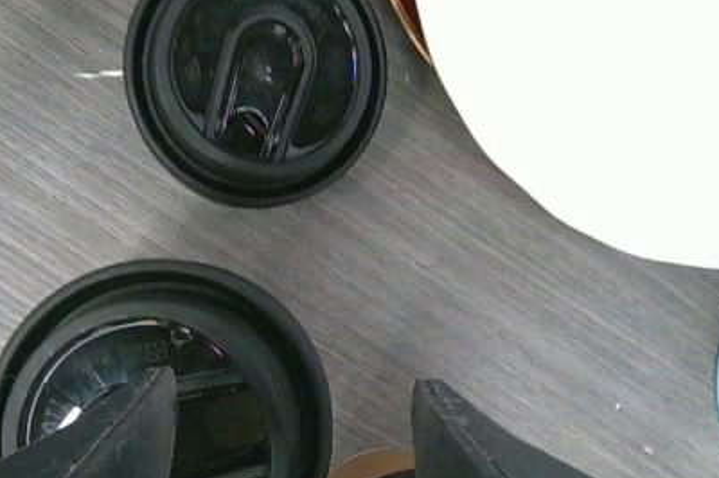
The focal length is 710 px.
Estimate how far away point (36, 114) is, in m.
0.264
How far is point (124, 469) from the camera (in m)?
0.110
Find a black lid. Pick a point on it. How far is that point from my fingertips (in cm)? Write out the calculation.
Where the fingertips would meet: pixel (289, 395), depth ≈ 14.9 cm
Black lid: pixel (254, 45), depth ≈ 22.3 cm
Forward = object depth − fingertip depth = 22.3 − 14.9 = 7.4 cm
Right of the fingertips ≈ -1.3 cm
Down from the fingertips ≈ -10.2 cm
Total distance = √(forward² + right² + down²) = √(7.4² + (-1.3)² + (-10.2)²) = 12.7 cm
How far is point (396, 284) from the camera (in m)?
0.273
